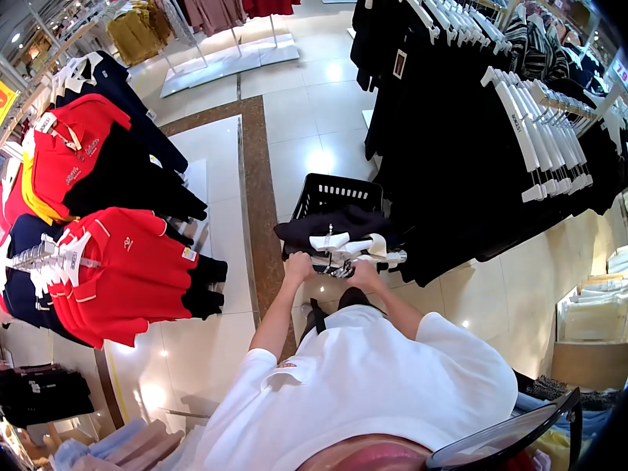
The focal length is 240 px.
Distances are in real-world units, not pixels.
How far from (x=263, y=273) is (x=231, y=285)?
0.735 ft

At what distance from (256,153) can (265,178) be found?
236 mm

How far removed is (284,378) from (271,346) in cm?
10.7

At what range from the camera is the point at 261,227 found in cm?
157.0

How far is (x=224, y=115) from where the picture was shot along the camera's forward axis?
5.734 ft

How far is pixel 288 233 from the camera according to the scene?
33.15 inches

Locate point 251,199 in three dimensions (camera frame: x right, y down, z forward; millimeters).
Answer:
(-426, -248, 1601)

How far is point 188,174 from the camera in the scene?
1.649 m

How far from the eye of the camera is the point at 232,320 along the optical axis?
140.7 centimetres

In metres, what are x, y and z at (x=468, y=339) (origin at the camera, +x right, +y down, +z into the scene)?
(0.212, 0.143, 0.256)

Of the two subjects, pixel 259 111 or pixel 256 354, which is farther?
pixel 259 111

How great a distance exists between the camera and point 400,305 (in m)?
0.509

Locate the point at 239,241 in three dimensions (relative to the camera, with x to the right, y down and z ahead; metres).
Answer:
(-0.485, 0.040, 1.521)

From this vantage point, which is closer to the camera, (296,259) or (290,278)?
(290,278)

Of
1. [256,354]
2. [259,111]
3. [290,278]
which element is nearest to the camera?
[256,354]

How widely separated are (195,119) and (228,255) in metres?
1.284

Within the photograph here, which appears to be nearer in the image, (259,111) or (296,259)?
(296,259)

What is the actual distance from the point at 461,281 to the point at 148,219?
185.5 cm

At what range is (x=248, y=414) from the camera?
245mm

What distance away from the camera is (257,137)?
1708 millimetres

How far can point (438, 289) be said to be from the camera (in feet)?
4.646

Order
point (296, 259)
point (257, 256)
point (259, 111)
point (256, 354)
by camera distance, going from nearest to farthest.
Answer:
point (256, 354) → point (296, 259) → point (257, 256) → point (259, 111)

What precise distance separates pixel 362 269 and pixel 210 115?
187.6cm
